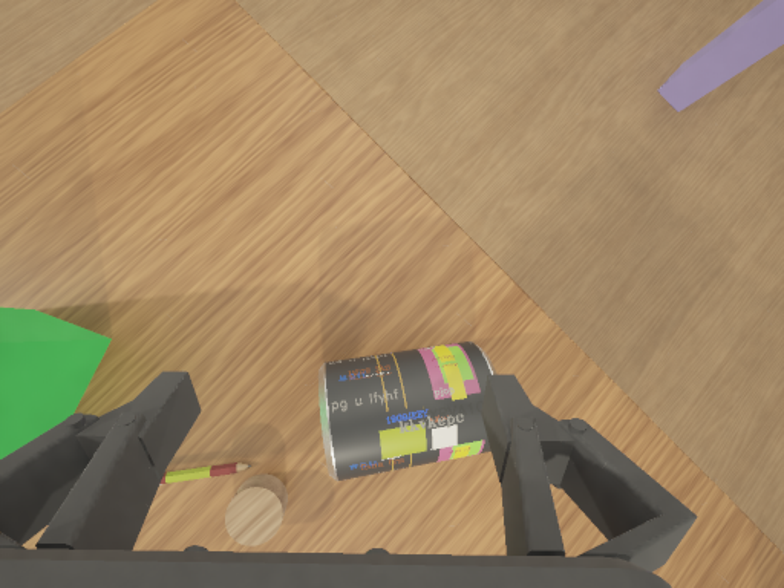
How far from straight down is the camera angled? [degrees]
around 10 degrees
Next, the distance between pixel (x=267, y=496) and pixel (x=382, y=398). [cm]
around 11 centimetres
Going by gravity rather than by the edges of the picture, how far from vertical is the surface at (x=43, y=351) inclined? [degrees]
around 0 degrees
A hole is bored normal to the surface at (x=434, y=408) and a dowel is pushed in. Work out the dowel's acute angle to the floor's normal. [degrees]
around 7 degrees
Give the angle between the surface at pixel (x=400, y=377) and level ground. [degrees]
around 41 degrees
